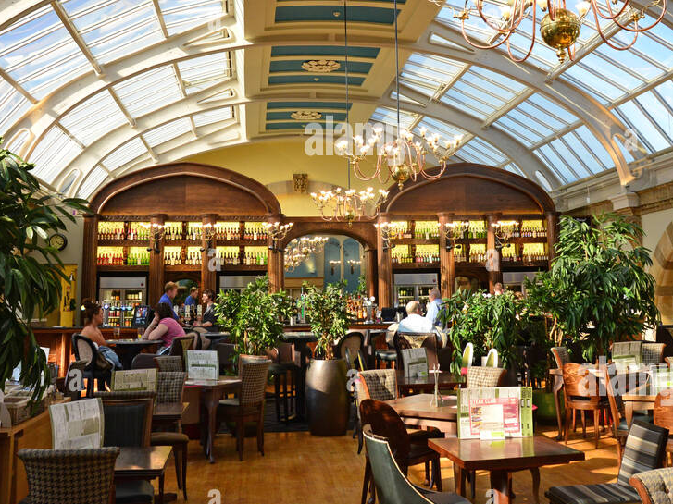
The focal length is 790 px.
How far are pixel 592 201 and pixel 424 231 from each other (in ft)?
12.5

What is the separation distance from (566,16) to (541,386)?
5402 mm

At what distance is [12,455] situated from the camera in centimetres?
511

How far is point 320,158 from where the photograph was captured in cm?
2072

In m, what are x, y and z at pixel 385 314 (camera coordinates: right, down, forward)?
(0.90, 1.13, 14.51)

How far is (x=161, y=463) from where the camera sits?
4.48 meters

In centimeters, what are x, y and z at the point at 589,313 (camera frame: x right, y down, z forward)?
(278, 67, 873)

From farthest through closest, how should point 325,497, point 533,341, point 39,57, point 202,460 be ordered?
point 39,57 > point 533,341 > point 202,460 > point 325,497

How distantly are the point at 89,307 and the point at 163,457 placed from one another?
5154 millimetres

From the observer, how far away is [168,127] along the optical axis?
61.7ft

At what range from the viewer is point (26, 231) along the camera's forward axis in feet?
13.5

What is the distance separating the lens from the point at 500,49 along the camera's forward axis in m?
13.9

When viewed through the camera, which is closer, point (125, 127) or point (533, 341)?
point (533, 341)

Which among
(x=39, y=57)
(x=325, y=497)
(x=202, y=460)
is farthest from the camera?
(x=39, y=57)

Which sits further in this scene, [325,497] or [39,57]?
[39,57]

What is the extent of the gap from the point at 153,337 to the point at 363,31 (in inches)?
263

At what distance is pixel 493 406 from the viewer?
4.59m

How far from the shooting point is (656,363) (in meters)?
8.07

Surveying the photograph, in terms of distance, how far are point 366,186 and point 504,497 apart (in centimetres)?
1674

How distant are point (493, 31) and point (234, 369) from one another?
23.9ft

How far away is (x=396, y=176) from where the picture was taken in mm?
10312

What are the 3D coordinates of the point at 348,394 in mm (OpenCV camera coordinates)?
(142, 1611, 9205)
